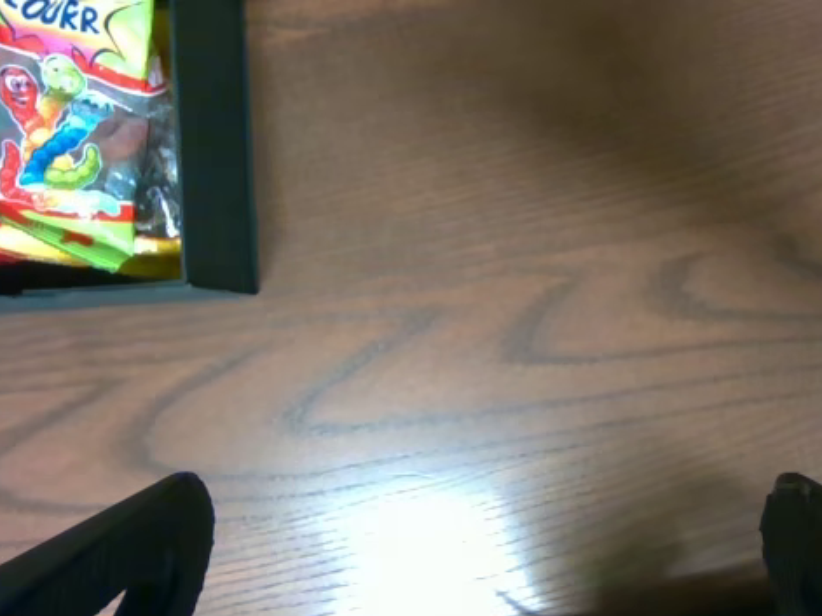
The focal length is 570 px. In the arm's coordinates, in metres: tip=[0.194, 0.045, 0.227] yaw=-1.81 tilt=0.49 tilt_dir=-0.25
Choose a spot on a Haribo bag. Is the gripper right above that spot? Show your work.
Haribo bag: pixel (49, 89)
Going straight down, the gripper lands at: (485, 397)
Gap right in the picture ≈ -0.196 m
Gap up in the picture ≈ 0.143 m
Picture right, in the arm's axes = (cos(yaw), sin(yaw)) = (cos(-1.81), sin(-1.81)) = (-0.237, -0.972)
Picture up, in the arm's axes = (-sin(yaw), cos(yaw)) = (0.972, -0.237)
Move = gap right × picture right + gap up × picture up = -0.196 × (-0.237, -0.972) + 0.143 × (0.972, -0.237) = (0.185, 0.157) m
New position = tip + move = (0.194, 0.045) + (0.185, 0.157) = (0.379, 0.202) m
Length of the move = √(0.185² + 0.157²) = 0.243 m
Lined up (within 0.02 m)? 0.243 ≥ 0.02, so no
